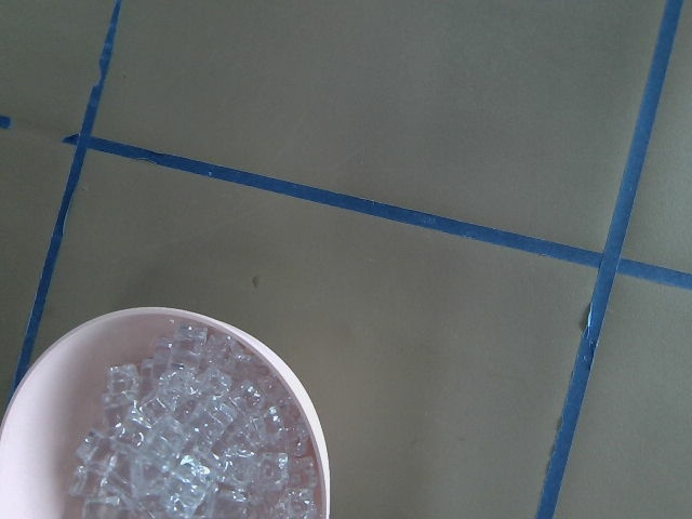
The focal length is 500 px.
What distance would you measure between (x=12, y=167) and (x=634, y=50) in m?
0.482

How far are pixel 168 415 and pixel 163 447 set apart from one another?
0.065 feet

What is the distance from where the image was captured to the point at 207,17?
39.0cm

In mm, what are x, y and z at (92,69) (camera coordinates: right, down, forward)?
(-207, -153, 405)

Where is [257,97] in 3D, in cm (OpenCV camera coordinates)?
(-6.8, -12.1, 37.9)

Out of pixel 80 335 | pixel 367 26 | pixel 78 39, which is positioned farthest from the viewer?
pixel 78 39

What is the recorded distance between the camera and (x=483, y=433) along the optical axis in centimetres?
34.0

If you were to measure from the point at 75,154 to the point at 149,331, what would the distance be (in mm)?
179

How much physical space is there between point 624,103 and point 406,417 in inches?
10.24

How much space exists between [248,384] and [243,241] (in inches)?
4.25

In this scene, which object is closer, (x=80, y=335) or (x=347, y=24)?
(x=80, y=335)

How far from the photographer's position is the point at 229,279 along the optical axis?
37.7 cm

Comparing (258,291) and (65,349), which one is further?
(258,291)

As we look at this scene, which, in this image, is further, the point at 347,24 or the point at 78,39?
the point at 78,39

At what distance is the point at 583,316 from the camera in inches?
13.10

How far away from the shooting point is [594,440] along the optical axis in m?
0.328

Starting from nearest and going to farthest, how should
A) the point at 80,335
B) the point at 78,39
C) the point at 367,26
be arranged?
the point at 80,335, the point at 367,26, the point at 78,39

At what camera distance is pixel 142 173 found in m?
0.393

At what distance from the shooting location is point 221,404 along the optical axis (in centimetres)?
32.7

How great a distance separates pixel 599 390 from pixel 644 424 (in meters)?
0.034

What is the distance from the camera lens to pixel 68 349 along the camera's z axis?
0.300 meters

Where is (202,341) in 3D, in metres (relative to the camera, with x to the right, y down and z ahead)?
(-0.096, 0.055, 0.332)

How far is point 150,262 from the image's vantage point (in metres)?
0.389
